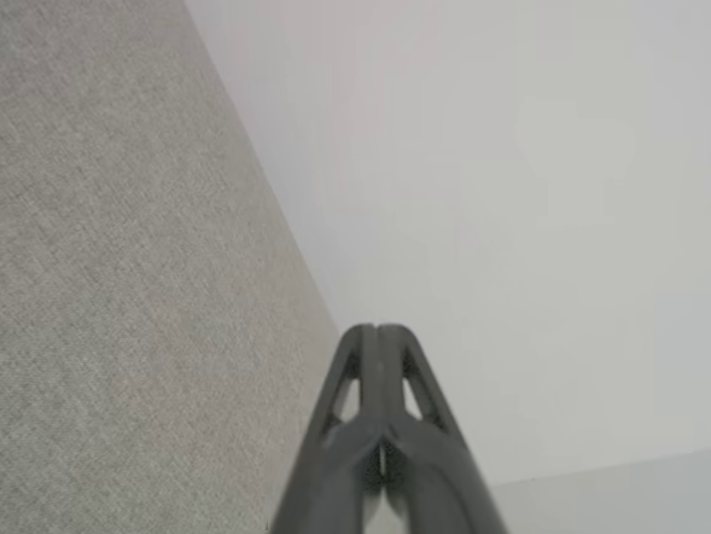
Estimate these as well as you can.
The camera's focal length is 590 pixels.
point (701,230) distance to camera:
560 millimetres
point (619,105) camera depth:
511 millimetres
point (663,505) behind point (613,178) (depth):
228 millimetres
point (262,396) depth value:
313 millimetres
3D distance between point (619,105) and point (262,396):
405 millimetres
